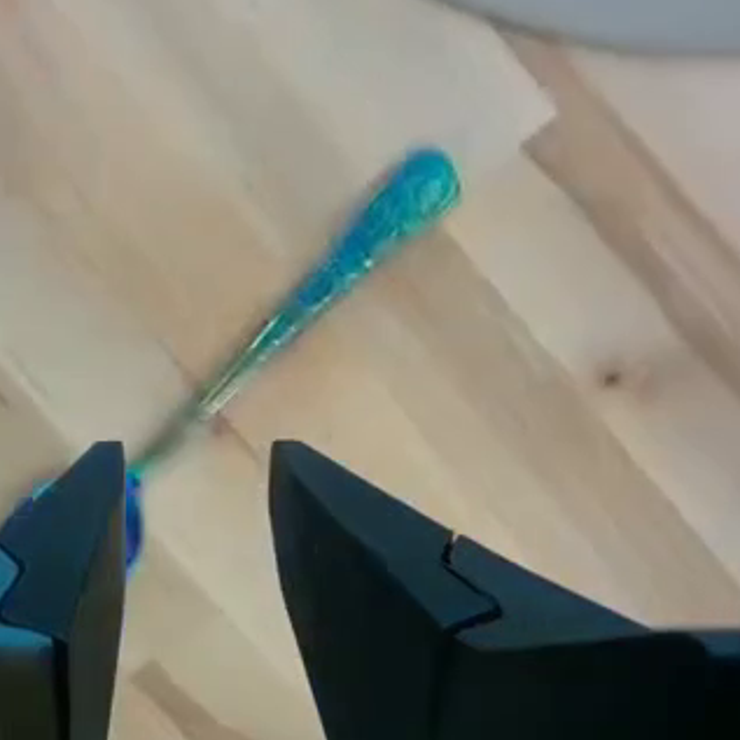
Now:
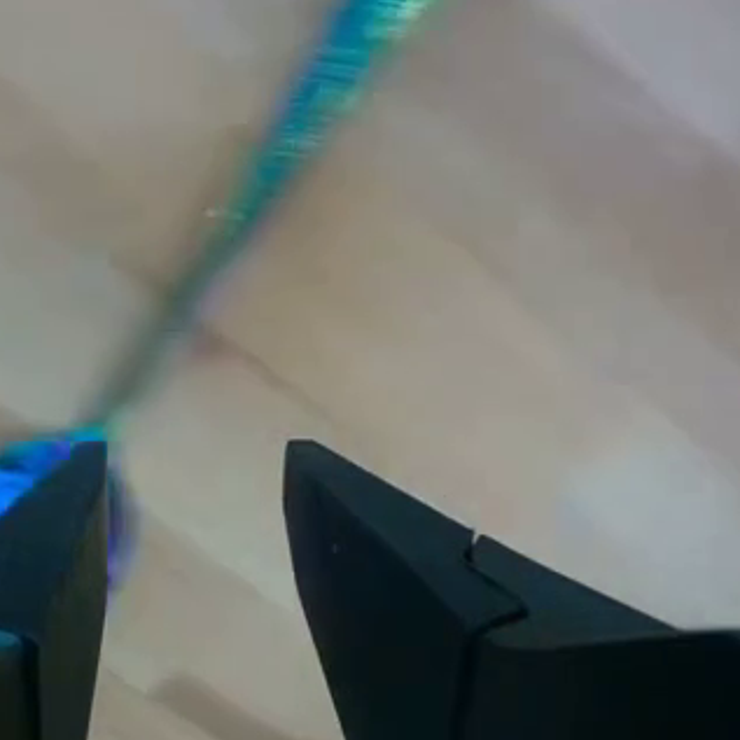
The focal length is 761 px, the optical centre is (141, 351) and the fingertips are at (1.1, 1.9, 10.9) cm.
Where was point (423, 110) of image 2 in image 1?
[390, 304]
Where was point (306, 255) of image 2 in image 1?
[297, 382]
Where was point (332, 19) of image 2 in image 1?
[342, 237]
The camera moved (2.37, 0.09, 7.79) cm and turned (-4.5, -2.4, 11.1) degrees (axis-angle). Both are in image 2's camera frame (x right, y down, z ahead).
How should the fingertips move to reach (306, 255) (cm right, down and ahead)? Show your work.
Same point in image 1: (297, 382)
Lens distortion: small
Corrected for the turn = (297, 382) rotated by (4.5, 2.4, -11.1) degrees = (328, 289)
Disparity in y = 289 − 255 = 34 px
Pixels from centre = 289 − 351 = -62 px
Depth = (focal length × move down − pixels from centre × move ahead) / disparity = (761 × 0.09 − (-62) × 7.79) / 34 = (68.49 − (-482.98)) / 34 = 551.47 / 34 = 16.2 cm
Right of the camera = (x − centre x) × depth / focal length = (306 − 141) × 16.2 / 761 = 3.5 cm
Down from the camera = (y − centre y) × depth / focal length = (255 − 351) × 16.2 / 761 = -2.0 cm
Offset = (right, down, depth) − fingertips = (3.5, -2.0, 16.2) − (1.1, 1.9, 10.9) = (2.4, -3.9, 5.3) cm
Would closing now pinch that exact spot? no
